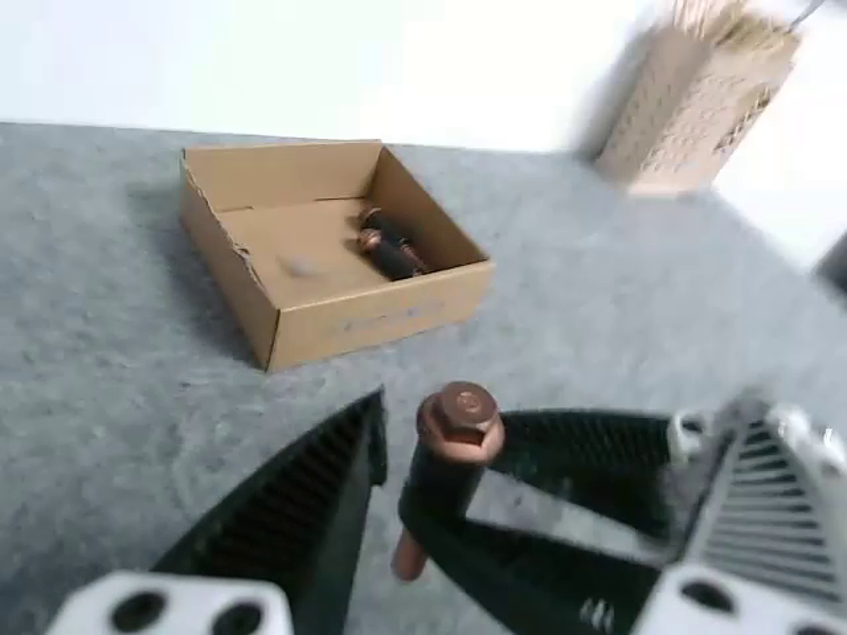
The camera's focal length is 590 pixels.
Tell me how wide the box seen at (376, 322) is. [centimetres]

roughly 16.3 cm

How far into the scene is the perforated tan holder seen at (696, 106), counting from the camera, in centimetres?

roughly 59.7 cm

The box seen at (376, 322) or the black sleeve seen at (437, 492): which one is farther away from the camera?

the box

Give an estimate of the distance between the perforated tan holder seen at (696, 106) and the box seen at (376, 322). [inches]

roughly 17.4 in

